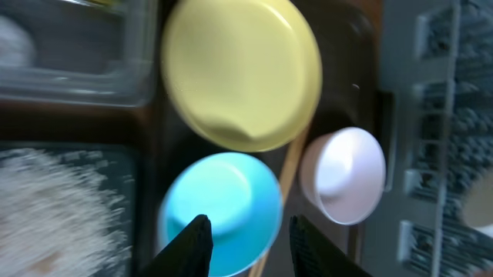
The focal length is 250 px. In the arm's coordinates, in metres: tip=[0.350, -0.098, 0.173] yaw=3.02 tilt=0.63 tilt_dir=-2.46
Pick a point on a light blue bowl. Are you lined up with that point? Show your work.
Light blue bowl: at (225, 188)
Going straight down, the gripper lands at: (167, 168)
Error right in the image ≈ 0.061 m
Error up in the image ≈ -0.025 m
Image right, in the arm's axes = (cos(yaw), sin(yaw)) = (cos(3.02), sin(3.02)) = (-0.993, 0.121)
Image up, in the arm's axes = (-sin(yaw), cos(yaw)) = (-0.121, -0.993)
Move = error right · image right + error up · image up = 0.061 · (-0.993, 0.121) + (-0.025) · (-0.121, -0.993) = (-0.058, 0.032) m
Target = tip + move = (0.350, -0.098) + (-0.058, 0.032) = (0.292, -0.066) m
Distance to move = √((-0.058)² + 0.032²) = 0.066 m
Lined up (within 0.02 m)? 0.066 ≥ 0.02, so no
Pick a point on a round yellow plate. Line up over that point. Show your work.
Round yellow plate: at (242, 66)
Going straight down, the gripper lands at: (167, 168)
Error right in the image ≈ 0.081 m
Error up in the image ≈ 0.114 m
Image right, in the arm's axes = (cos(yaw), sin(yaw)) = (cos(3.02), sin(3.02)) = (-0.993, 0.121)
Image up, in the arm's axes = (-sin(yaw), cos(yaw)) = (-0.121, -0.993)
Move = error right · image right + error up · image up = 0.081 · (-0.993, 0.121) + 0.114 · (-0.121, -0.993) = (-0.094, -0.103) m
Target = tip + move = (0.350, -0.098) + (-0.094, -0.103) = (0.256, -0.201) m
Distance to move = √((-0.094)² + (-0.103)²) = 0.139 m
Lined up already (within 0.02 m)? 0.139 ≥ 0.02, so no
